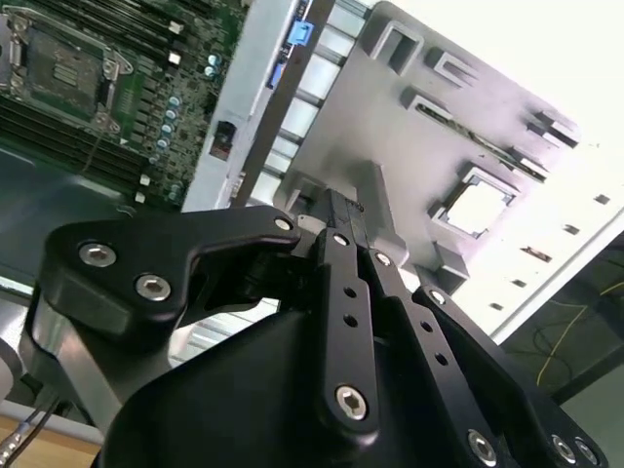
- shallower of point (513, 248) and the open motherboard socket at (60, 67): the open motherboard socket at (60, 67)
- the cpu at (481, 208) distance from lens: 0.365 metres
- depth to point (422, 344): 0.087 metres
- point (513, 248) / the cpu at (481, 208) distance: 0.084 metres
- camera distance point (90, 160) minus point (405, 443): 0.288 metres
